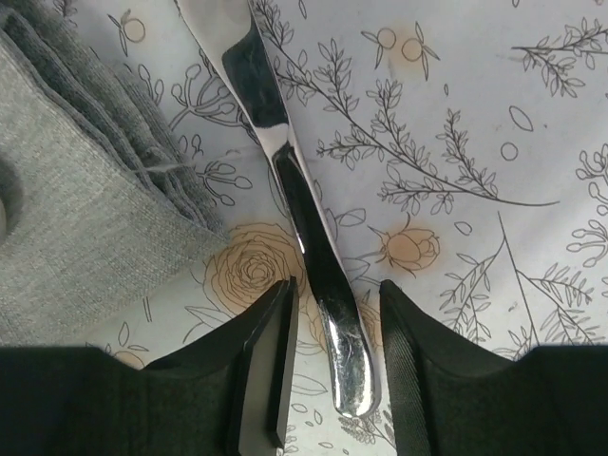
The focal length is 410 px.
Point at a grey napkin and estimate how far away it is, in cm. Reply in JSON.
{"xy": [50, 121], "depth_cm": 10.2}
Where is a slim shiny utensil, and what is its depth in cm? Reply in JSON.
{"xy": [352, 375], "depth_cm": 15.8}
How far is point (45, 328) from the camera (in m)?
0.15
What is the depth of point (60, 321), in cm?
14.5
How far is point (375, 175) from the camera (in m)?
0.14
